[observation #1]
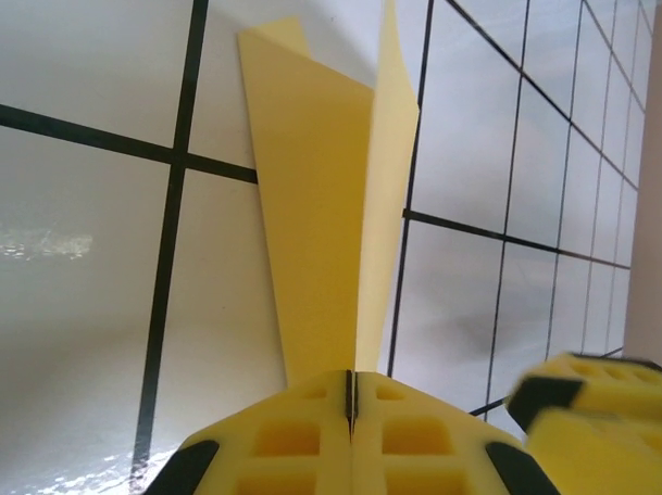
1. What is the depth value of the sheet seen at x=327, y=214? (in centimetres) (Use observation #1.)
approx. 14.3 centimeters
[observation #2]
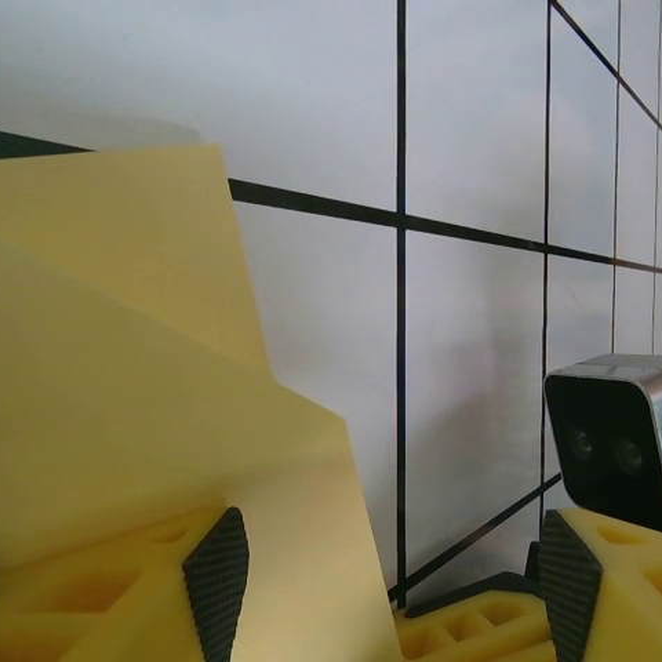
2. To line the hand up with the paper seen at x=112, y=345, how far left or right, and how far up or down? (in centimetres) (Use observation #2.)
4.1 centimeters left and 3.6 centimeters up
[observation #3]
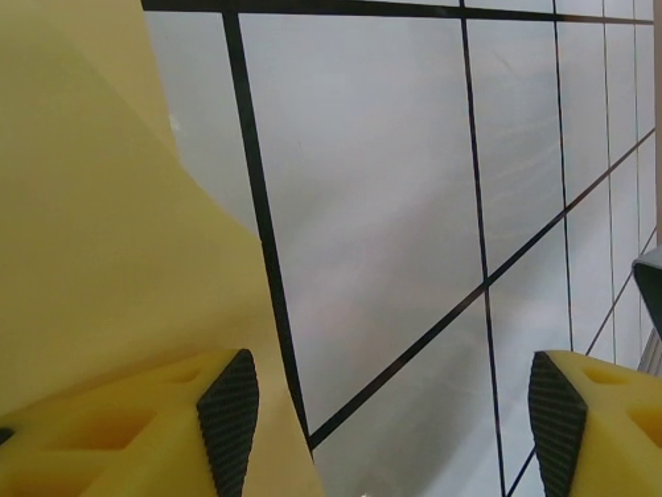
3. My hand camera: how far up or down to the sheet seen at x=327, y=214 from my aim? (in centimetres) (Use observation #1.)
1.5 centimeters up
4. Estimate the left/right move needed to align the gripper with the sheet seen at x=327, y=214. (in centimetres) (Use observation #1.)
0.8 centimeters left
